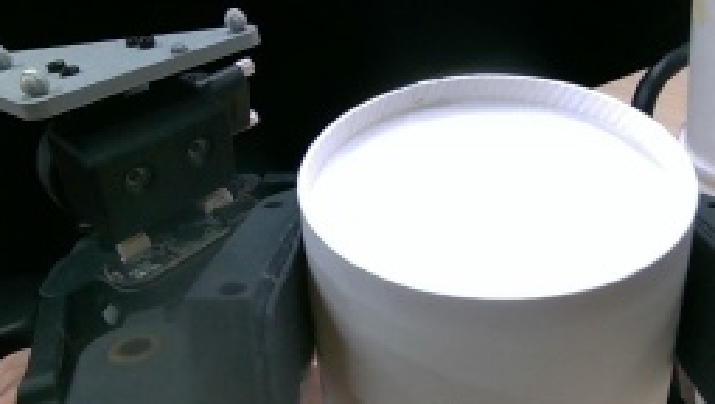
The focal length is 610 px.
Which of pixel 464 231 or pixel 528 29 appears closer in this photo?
pixel 464 231

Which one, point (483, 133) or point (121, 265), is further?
point (121, 265)

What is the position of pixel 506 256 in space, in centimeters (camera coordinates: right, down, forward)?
(1.7, 0.6, 7.0)

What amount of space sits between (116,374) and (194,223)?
12.2cm

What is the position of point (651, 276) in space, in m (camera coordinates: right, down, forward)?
(0.035, 0.009, 0.068)

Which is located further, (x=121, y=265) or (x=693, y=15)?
(x=121, y=265)

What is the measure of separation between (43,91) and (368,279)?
0.370 ft

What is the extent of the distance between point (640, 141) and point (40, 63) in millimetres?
149

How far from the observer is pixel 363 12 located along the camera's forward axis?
114.3cm

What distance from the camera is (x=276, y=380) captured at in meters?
0.074

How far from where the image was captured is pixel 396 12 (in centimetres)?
115.5

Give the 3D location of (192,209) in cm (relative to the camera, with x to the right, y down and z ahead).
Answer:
(-4.7, 0.2, 18.4)

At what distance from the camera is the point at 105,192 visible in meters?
0.161

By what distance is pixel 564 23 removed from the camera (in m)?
1.236

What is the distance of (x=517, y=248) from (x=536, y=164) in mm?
19

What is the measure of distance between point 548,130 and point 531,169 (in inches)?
0.44

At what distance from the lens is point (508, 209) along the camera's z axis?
7.8 cm

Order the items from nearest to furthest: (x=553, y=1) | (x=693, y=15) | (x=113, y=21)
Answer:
(x=693, y=15) → (x=113, y=21) → (x=553, y=1)

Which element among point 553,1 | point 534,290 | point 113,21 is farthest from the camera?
point 553,1

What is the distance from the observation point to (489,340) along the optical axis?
0.220ft

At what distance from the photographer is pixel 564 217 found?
7.5cm

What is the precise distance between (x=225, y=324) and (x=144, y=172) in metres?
0.107

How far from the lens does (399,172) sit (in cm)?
8.7
